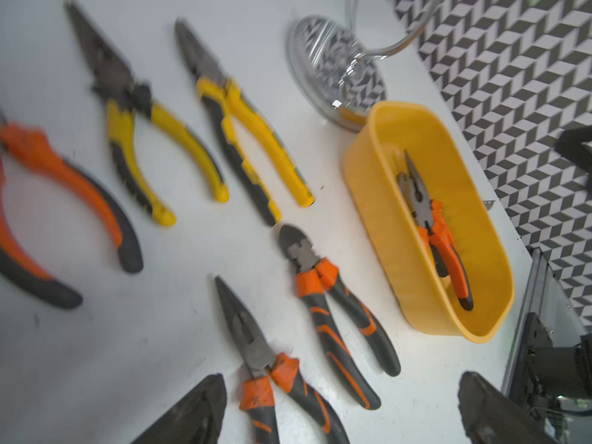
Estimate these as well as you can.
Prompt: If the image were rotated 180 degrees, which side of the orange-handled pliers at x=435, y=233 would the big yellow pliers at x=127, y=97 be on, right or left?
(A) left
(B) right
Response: (B) right

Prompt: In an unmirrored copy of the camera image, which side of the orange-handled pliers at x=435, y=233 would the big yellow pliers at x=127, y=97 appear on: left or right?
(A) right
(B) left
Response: (B) left

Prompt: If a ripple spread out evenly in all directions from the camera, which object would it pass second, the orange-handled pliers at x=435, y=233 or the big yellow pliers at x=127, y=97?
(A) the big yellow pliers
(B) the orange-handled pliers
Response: (B) the orange-handled pliers

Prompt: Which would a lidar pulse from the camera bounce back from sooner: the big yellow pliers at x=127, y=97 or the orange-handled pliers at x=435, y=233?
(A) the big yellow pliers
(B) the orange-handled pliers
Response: (A) the big yellow pliers

